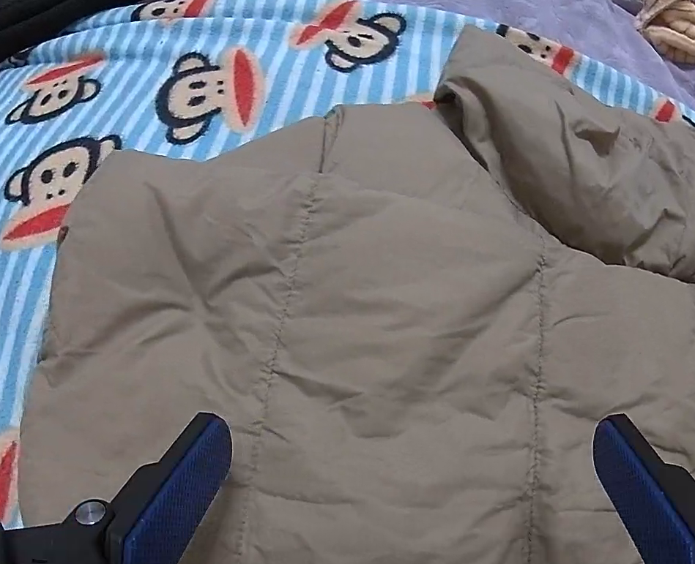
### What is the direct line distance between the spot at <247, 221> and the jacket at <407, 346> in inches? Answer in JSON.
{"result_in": 3.0}

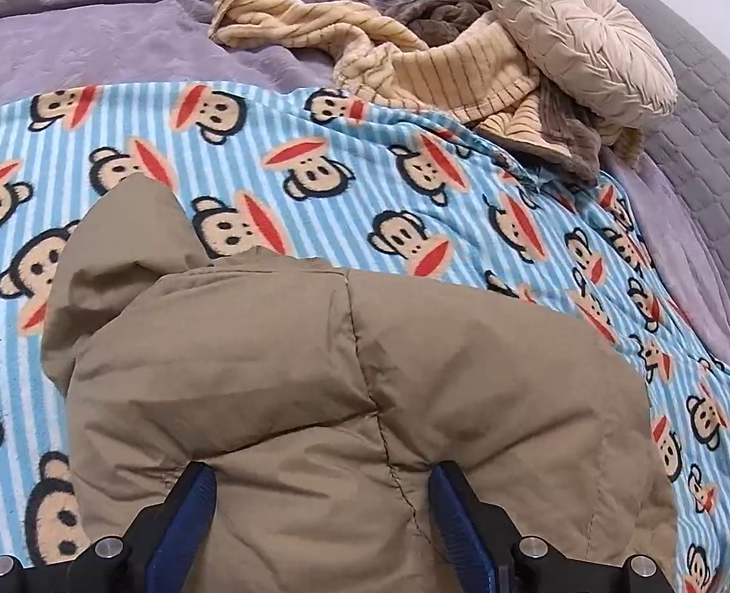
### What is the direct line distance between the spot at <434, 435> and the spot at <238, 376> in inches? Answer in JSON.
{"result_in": 2.5}

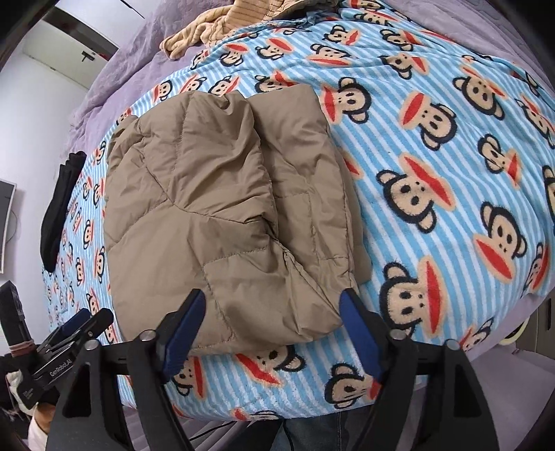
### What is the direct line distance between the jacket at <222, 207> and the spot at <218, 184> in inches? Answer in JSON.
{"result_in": 0.9}

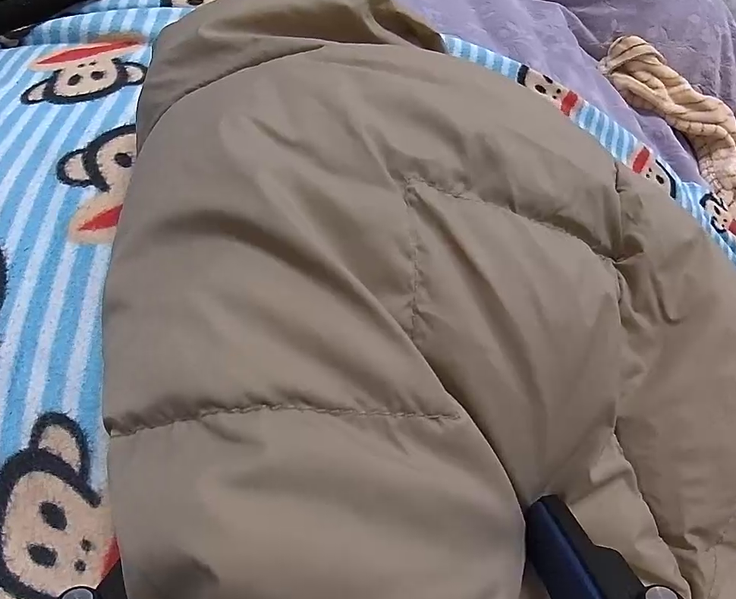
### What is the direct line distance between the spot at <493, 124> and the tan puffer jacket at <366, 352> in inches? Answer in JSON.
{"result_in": 2.6}

